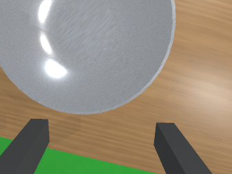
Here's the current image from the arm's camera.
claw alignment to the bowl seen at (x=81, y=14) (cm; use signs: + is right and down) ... [-2.7, -9.6]
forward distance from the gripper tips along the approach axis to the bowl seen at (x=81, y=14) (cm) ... 9.9
